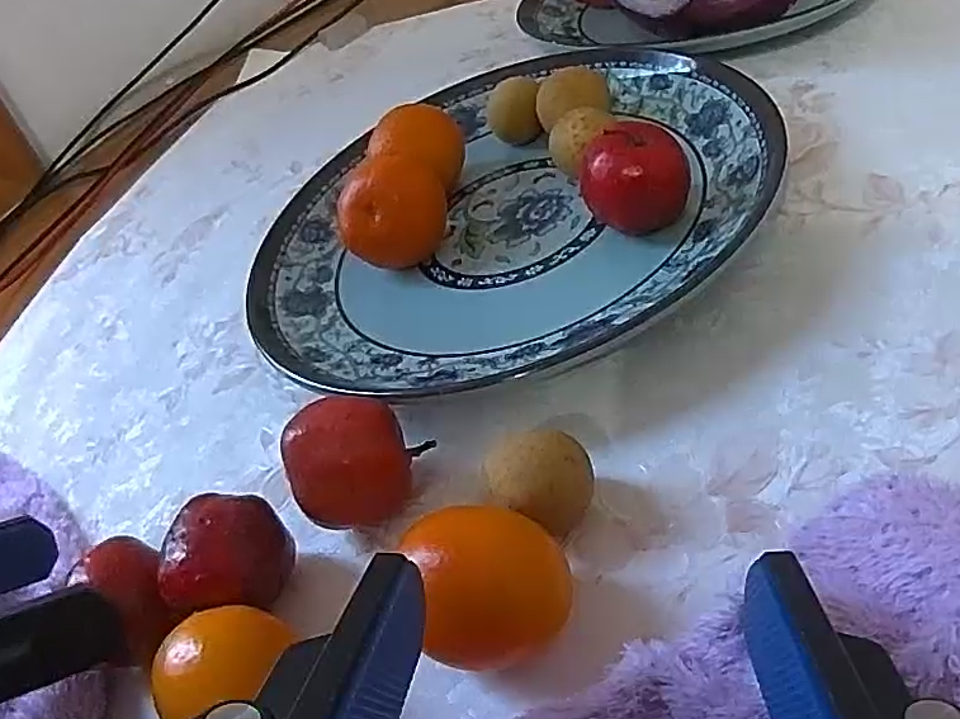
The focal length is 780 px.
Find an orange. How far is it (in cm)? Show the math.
Location: (499, 580)
Endpoints: (471, 507), (510, 663)
Size in the image = √((510 − 471)² + (663 − 507)²) = 161 px
Actual size ≈ 2.9 cm
Distance = focal length × actual size / size in the image = 780 × 2.9 / 161 = 14.0 cm
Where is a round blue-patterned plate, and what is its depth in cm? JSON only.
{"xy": [526, 288], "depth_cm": 21.9}
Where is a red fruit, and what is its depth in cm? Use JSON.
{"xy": [231, 550], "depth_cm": 15.4}
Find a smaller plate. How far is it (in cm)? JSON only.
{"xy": [562, 13], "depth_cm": 35.5}
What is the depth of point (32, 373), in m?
0.292
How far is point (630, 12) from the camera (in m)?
0.277
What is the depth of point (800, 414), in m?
0.168
